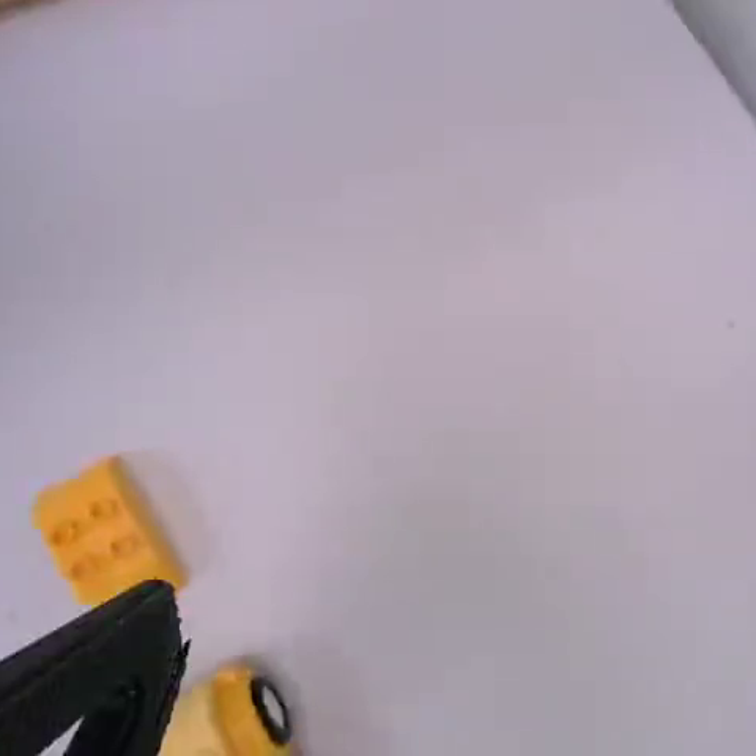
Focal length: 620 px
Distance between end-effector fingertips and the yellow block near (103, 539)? 20.4 centimetres.
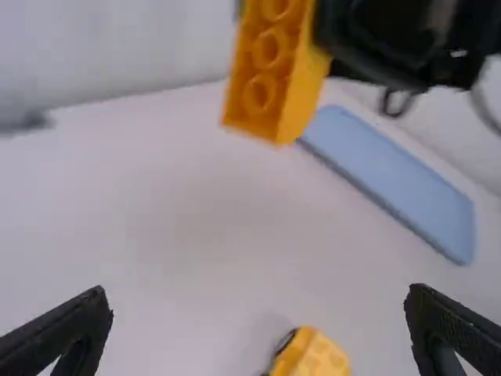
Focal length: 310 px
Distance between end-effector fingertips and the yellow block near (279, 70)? 8.8 centimetres.
